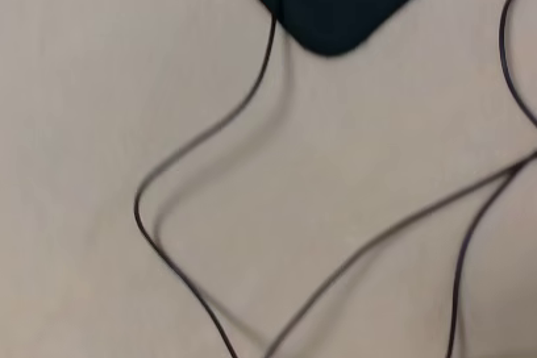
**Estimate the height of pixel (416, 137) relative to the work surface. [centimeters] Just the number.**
0.0

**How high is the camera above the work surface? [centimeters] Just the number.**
39.5

